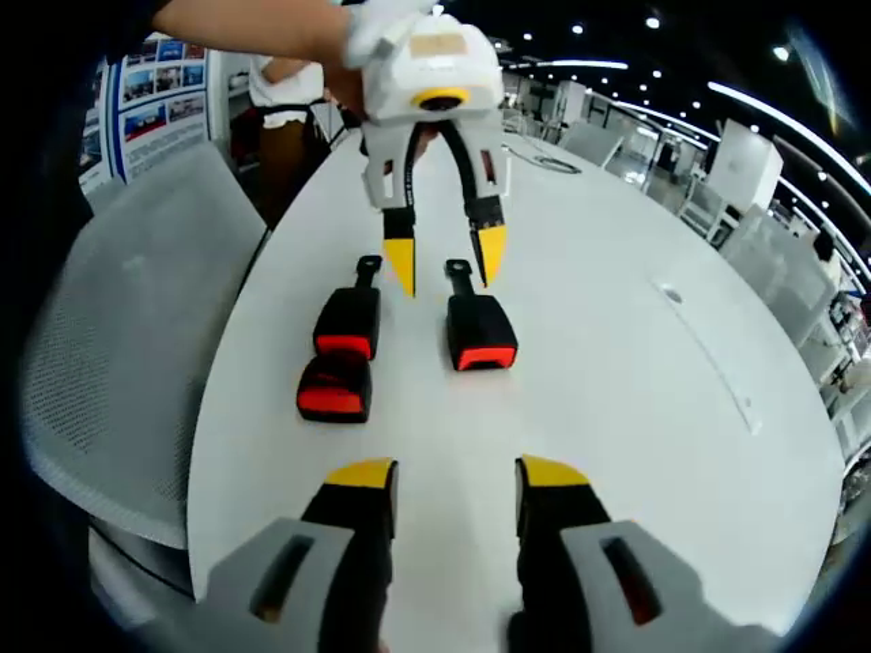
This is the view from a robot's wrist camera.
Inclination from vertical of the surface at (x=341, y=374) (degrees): 77
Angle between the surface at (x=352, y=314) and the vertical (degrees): 84
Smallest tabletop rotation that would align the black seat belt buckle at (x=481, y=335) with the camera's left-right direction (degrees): 80
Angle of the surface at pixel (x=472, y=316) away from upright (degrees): 83
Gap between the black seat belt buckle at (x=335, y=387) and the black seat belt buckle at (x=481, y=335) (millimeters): 62
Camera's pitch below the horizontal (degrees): 46
